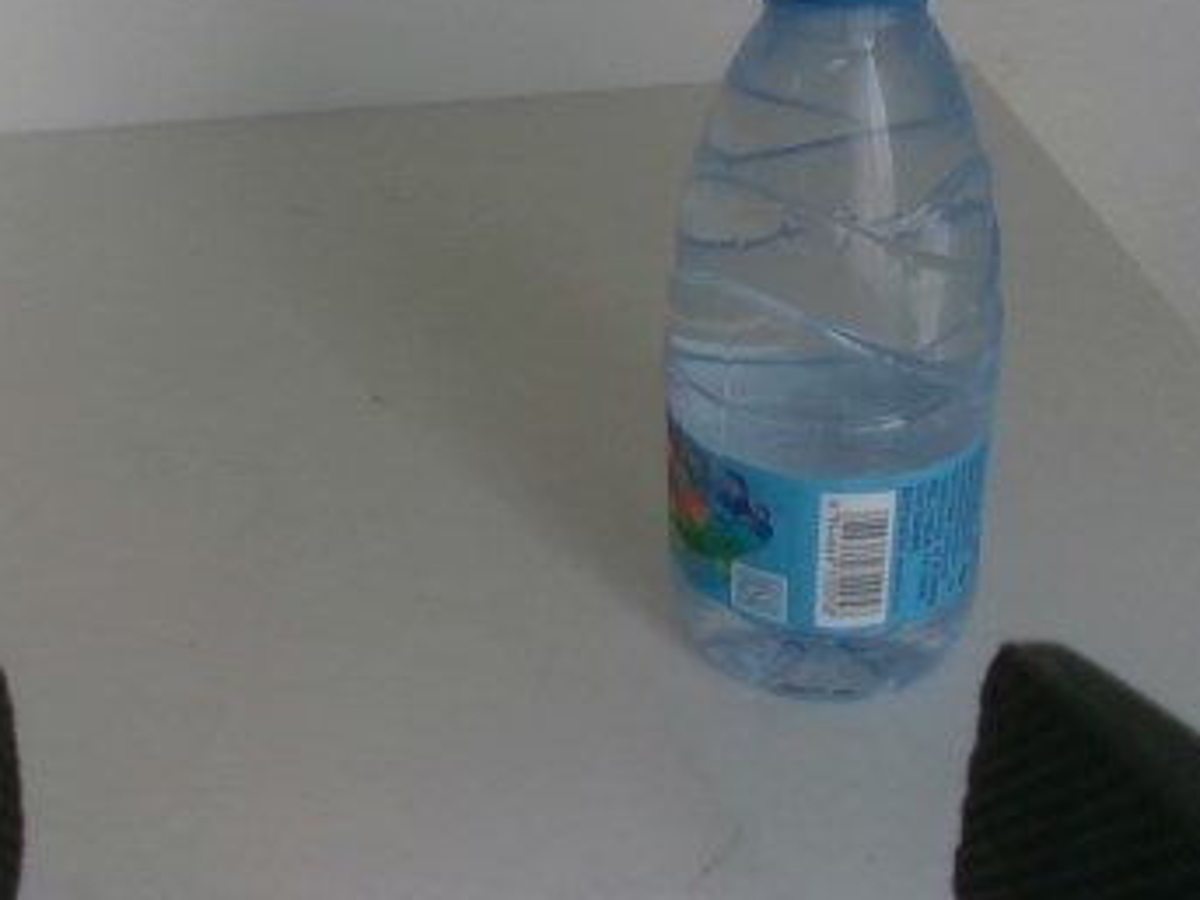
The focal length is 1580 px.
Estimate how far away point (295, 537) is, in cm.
40.7
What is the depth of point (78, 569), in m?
0.401
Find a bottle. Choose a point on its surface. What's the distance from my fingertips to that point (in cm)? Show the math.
Where the fingertips would meet: pixel (499, 746), depth ≈ 11.9 cm
Bottle: pixel (837, 295), depth ≈ 29.7 cm
Ahead = object depth − fingertip depth = 29.7 − 11.9 = 17.8 cm
Right of the fingertips ≈ 7.3 cm
Down from the fingertips ≈ -3.7 cm
Straight-line distance = √(ahead² + right² + down²) = √(17.8² + 7.3² + (-3.7)²) = 19.6 cm
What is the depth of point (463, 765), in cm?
33.7
